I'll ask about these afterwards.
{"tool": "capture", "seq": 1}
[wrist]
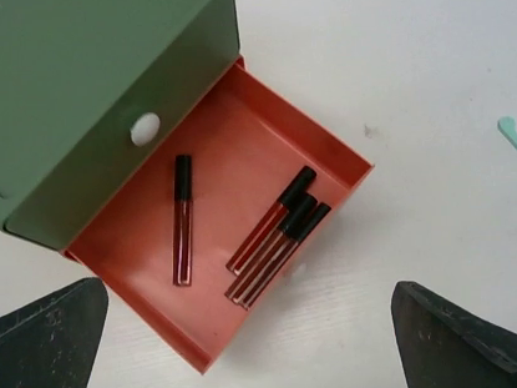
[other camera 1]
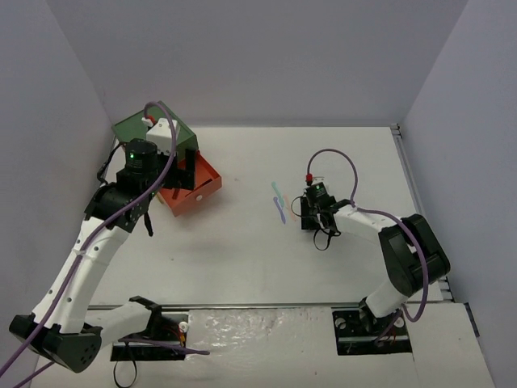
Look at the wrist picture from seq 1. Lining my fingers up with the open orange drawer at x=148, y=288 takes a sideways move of 3.4 in left.
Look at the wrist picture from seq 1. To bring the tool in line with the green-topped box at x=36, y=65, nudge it left.
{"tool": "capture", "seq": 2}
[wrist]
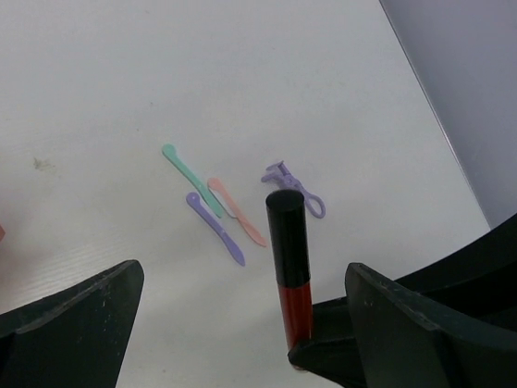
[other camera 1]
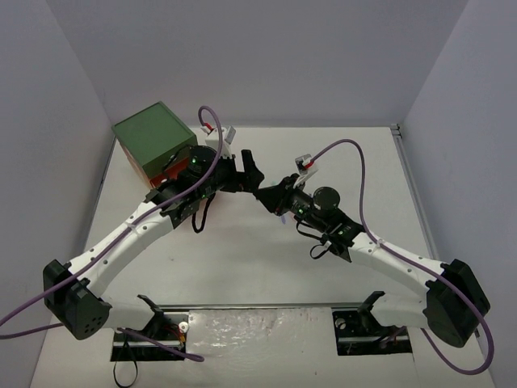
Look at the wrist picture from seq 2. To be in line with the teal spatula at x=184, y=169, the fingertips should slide 3.2 in left.
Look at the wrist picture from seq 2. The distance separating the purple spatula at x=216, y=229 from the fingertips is 10.9 in.
